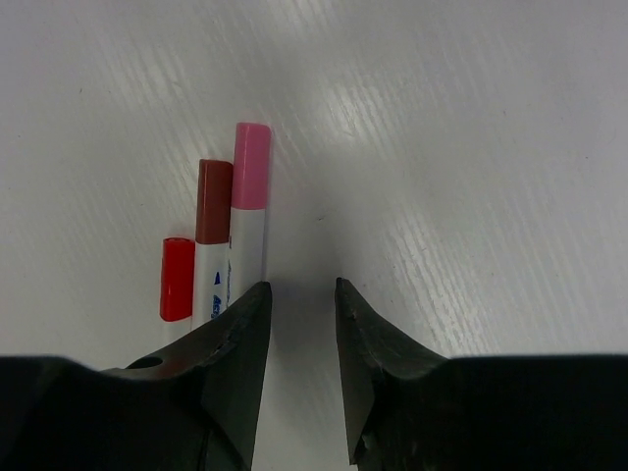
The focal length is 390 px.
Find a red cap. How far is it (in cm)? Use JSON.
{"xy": [178, 257], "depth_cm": 14.5}
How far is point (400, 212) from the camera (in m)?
0.143
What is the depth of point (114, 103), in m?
0.142
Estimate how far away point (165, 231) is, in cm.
15.0
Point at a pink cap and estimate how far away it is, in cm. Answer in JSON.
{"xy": [251, 156], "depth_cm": 13.9}
